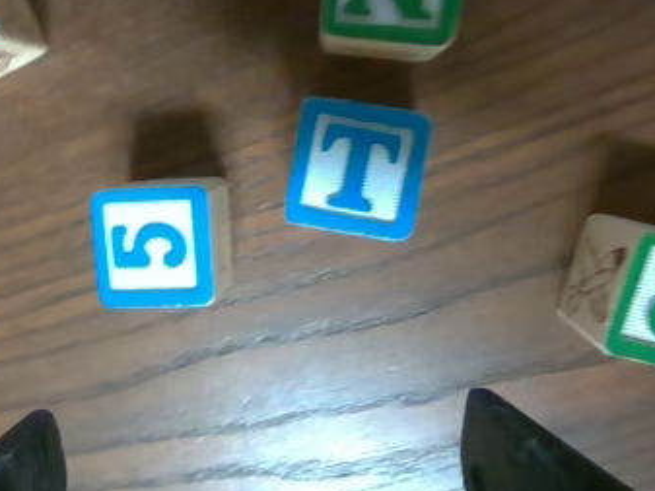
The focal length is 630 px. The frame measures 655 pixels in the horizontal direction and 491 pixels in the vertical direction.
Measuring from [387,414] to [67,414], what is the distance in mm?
100

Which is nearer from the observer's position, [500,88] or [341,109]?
[341,109]

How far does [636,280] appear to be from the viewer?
0.502ft

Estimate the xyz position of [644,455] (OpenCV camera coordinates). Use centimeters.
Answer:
(8.9, 5.9, 19.3)

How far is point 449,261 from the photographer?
0.602ft

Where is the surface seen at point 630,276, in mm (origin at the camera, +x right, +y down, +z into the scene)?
(68, 7, 153)

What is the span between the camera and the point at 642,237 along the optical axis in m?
0.152

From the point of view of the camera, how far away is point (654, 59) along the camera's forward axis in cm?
17.4

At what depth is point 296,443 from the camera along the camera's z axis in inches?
7.63

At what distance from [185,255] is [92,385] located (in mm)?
69

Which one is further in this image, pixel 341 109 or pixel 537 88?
pixel 537 88

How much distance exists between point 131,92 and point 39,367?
92mm

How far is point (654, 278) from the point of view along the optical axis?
153 millimetres

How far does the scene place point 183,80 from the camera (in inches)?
6.91

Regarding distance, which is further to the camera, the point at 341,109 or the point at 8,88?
the point at 8,88

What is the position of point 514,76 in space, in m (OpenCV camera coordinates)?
(0.049, -0.045, 0.175)

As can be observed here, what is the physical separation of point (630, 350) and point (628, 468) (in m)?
0.057

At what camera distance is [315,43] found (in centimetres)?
17.4

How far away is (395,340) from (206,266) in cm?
6.4

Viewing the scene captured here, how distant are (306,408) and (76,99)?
115mm

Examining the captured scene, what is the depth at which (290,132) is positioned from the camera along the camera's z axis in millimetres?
178
